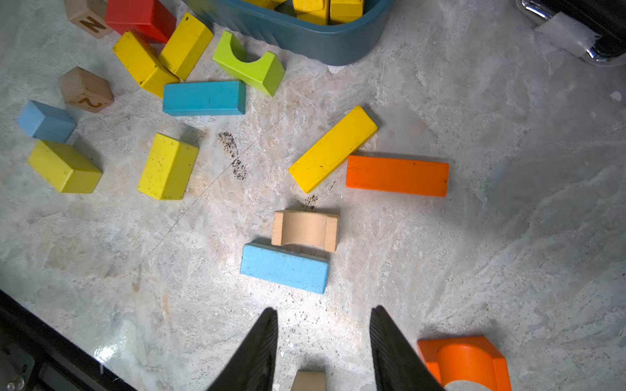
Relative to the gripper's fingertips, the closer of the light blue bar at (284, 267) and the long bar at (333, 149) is the light blue bar.
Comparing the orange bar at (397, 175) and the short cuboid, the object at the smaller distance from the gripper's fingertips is the orange bar.
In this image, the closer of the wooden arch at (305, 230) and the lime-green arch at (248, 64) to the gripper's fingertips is the wooden arch.
